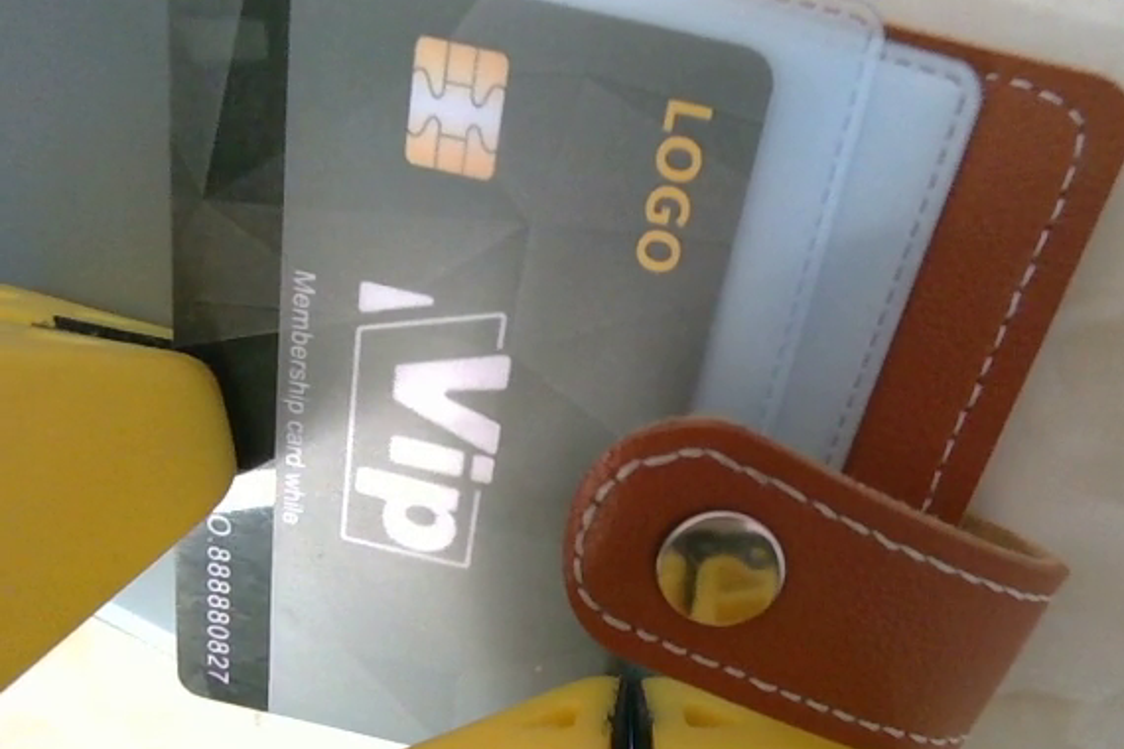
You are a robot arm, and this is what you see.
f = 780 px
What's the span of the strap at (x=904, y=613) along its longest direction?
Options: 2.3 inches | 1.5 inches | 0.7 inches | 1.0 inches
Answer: 1.5 inches
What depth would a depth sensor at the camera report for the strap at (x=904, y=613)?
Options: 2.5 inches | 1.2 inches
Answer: 2.5 inches
